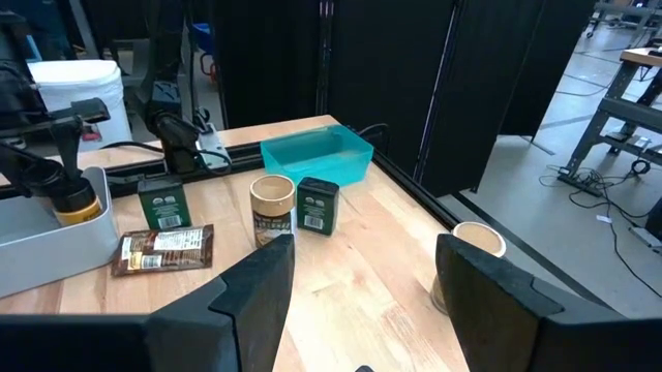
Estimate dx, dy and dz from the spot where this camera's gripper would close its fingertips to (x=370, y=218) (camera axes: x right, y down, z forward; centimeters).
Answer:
(5.2, 3.4, 45.1)

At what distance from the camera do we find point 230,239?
1.647 feet

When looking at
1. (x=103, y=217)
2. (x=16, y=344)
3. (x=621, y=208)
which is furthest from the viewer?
(x=621, y=208)

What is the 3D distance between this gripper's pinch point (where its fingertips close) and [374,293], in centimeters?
35.4

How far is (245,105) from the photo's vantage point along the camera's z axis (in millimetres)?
1467

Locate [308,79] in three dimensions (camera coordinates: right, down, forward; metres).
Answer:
(-0.098, -0.431, 1.331)

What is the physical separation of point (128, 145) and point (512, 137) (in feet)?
9.492

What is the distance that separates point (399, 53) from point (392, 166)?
853 millimetres

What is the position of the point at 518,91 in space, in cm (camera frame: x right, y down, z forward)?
(137.5, -71.2, 246.5)

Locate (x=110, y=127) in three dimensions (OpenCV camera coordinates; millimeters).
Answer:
(-1157, -309, 1719)

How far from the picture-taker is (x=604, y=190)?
7.284 ft

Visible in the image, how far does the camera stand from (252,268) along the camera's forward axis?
7.8 cm

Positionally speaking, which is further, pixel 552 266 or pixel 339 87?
pixel 552 266

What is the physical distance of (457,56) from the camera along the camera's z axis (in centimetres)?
145.2

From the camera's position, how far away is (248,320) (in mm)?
65

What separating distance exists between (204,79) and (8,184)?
114.60 inches

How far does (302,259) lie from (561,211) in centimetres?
208.7

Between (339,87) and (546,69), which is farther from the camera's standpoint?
(546,69)

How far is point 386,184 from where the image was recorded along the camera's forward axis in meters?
0.646

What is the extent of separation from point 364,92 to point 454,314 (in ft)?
4.511

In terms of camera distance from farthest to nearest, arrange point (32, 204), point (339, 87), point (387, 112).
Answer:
1. point (387, 112)
2. point (339, 87)
3. point (32, 204)

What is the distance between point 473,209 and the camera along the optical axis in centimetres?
195.6

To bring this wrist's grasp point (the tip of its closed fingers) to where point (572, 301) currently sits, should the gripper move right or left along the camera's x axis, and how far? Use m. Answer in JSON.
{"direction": "right", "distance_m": 0.035}

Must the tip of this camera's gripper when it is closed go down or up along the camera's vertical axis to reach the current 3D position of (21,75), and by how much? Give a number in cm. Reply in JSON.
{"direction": "up", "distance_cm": 14.8}

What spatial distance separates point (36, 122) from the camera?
39.7cm

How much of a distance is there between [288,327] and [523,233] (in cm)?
179.9

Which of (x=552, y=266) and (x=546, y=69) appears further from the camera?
(x=546, y=69)
